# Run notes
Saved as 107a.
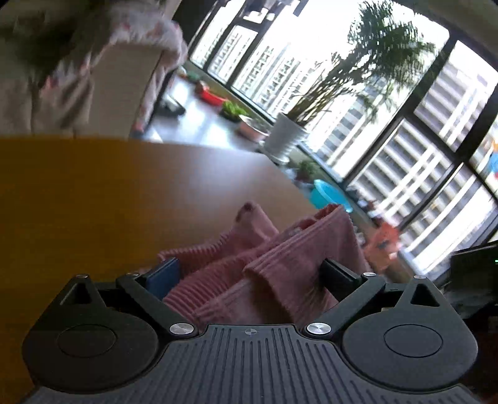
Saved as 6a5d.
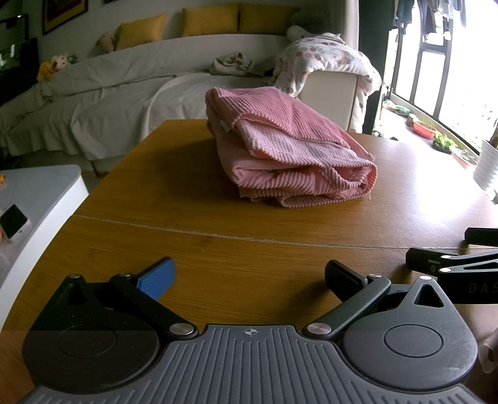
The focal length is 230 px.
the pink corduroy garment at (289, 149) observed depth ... 0.6 ft
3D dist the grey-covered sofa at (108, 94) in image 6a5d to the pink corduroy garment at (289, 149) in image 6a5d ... 4.5 ft
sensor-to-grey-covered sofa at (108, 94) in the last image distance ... 3.5 ft
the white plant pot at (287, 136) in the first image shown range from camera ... 6.4 ft
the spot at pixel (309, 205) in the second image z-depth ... 0.7 ft
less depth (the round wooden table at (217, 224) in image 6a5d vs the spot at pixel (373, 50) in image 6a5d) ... the round wooden table at (217, 224) in image 6a5d
